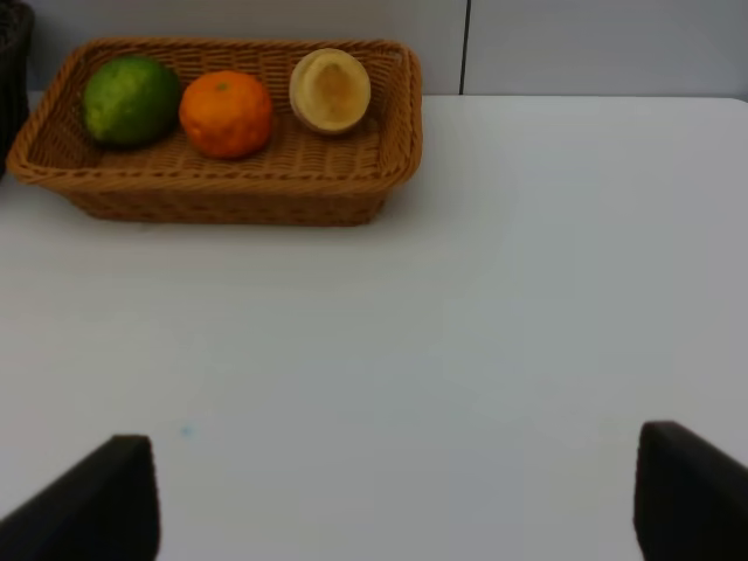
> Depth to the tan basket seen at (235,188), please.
The depth is 21.0 inches.
